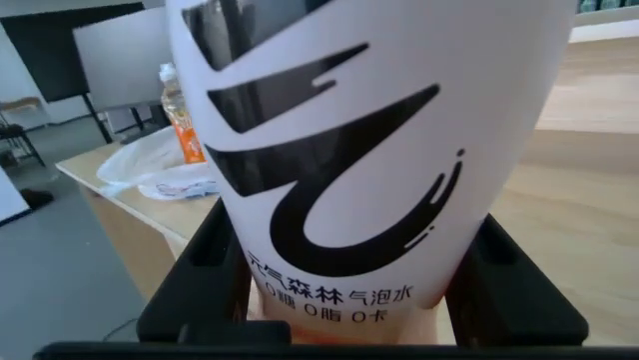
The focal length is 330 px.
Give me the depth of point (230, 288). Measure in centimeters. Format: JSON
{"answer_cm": 7.3}
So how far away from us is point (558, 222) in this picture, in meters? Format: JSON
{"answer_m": 0.358}
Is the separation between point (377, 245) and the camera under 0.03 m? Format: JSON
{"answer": false}
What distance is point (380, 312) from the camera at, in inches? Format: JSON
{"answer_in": 3.0}
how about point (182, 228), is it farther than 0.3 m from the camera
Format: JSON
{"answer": true}
